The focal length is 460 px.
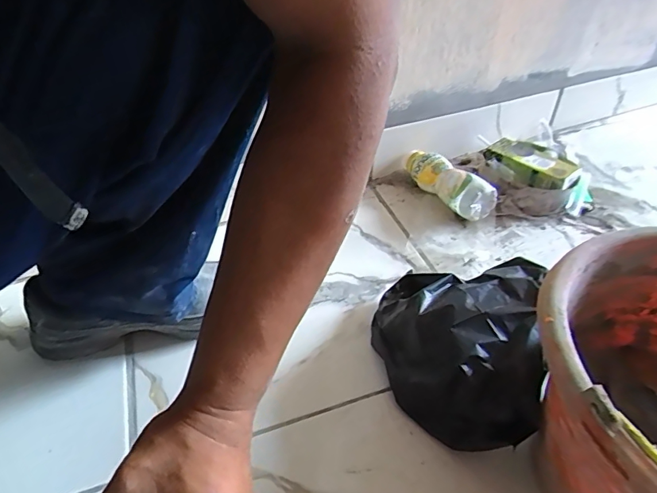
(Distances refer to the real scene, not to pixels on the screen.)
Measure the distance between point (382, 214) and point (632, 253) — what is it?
40.7 centimetres

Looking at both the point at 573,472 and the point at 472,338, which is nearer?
the point at 573,472

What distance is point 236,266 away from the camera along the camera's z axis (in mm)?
283

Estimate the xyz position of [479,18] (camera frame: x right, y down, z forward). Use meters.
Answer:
(0.244, -0.369, 0.738)

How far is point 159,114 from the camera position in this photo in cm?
26.7

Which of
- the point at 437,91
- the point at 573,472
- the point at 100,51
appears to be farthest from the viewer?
the point at 437,91

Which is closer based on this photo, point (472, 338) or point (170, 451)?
point (170, 451)

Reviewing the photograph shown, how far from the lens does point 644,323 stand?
1.424 ft

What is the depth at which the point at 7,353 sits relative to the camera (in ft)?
1.80

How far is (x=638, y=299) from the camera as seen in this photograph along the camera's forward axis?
423 mm

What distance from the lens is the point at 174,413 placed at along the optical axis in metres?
0.28

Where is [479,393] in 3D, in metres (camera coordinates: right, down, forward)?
(0.134, 0.130, 0.406)

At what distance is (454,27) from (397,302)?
482 mm

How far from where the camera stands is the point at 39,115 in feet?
0.85

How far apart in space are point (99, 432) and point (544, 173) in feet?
2.32

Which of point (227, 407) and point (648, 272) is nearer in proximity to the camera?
point (227, 407)

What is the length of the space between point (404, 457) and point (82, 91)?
408 mm

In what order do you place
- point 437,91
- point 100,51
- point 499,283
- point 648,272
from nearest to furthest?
point 100,51
point 648,272
point 499,283
point 437,91

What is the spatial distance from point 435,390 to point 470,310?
0.09 meters

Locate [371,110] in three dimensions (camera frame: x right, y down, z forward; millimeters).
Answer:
(24, -75, 252)

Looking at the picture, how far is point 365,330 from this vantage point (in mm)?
565

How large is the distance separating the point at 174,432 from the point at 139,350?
311mm

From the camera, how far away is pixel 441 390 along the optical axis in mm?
438
